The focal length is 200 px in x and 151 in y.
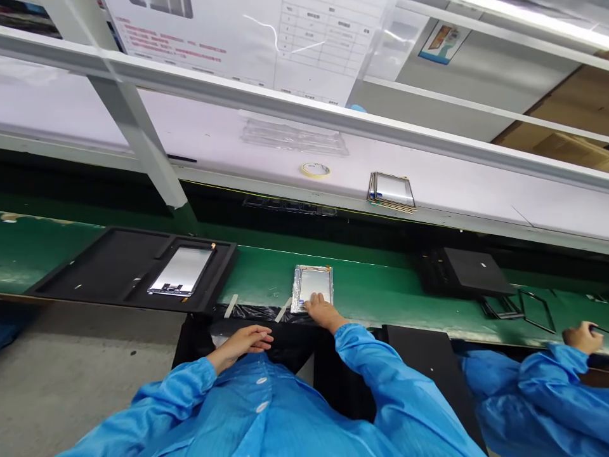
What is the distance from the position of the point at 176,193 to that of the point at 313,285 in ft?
1.97

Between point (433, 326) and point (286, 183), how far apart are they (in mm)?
917

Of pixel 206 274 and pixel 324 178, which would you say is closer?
pixel 324 178

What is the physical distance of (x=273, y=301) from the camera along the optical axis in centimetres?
73.6

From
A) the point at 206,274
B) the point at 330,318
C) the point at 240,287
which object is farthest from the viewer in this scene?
the point at 240,287

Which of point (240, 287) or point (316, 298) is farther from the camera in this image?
point (240, 287)

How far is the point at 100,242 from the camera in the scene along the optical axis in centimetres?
71.5

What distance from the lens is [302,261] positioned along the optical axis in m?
0.88

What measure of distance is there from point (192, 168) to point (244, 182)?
130 mm

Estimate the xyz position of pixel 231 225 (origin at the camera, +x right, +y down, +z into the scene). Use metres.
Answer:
(-0.368, -0.024, 1.011)

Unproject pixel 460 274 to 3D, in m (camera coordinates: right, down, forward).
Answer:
(0.598, 0.231, 0.745)

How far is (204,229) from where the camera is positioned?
928mm

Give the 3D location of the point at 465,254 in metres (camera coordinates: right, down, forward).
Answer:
(0.682, 0.144, 0.821)

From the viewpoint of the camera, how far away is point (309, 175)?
1.836 feet

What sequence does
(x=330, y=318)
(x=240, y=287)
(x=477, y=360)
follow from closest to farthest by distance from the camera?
(x=330, y=318)
(x=240, y=287)
(x=477, y=360)

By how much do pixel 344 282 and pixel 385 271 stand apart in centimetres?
22.6

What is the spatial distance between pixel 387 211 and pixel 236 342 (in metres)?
0.57

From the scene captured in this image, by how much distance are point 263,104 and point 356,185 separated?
37.0 cm

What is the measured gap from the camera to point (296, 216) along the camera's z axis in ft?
3.50

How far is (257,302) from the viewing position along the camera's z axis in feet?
2.39

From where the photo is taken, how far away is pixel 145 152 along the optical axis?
15.78 inches

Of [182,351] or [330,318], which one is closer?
[330,318]

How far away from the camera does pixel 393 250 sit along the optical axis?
1.14m
